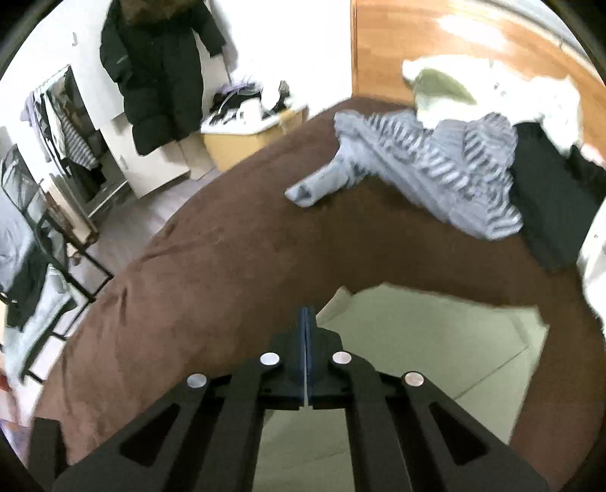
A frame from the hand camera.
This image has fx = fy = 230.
What is the distance between the camera and point [363, 62]? Reply in plain English.
Point [363, 62] sits about 599 mm away.
Measure how far point [250, 64] and point [186, 67] are from each other. Reply in plain English.
They're about 395 mm apart.
i need the depth for point [464, 167]
Reply in plain English.
Looks like 303 mm.
Estimate the true distance between point [363, 62] and point [464, 167]. Reply in plain English.
My estimate is 610 mm.
Point [121, 324] — depth? Reply in plain English.
It's roughly 256 mm from the lens.
